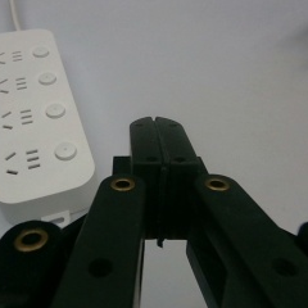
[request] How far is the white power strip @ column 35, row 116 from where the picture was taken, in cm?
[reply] 20.8 centimetres.
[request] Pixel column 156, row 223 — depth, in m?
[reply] I'd say 0.088 metres.
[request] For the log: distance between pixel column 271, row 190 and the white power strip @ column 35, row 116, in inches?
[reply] Straight line: 7.6 inches.
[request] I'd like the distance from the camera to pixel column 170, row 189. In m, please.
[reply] Close to 0.086 metres.
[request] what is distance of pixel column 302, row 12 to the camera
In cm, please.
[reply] About 44.1 centimetres from the camera.
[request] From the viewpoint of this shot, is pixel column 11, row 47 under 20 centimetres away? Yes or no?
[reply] No.
